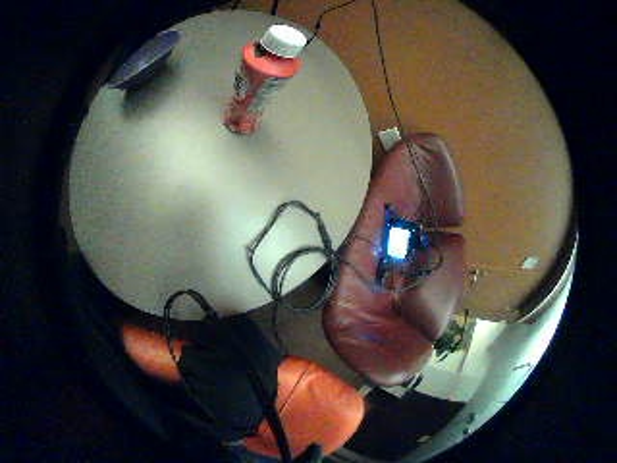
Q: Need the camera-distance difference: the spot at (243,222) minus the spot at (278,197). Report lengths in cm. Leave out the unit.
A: -3.5
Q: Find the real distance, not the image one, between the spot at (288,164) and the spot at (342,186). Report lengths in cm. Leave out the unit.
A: 15.0
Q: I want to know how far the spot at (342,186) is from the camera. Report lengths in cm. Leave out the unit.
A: 35.8
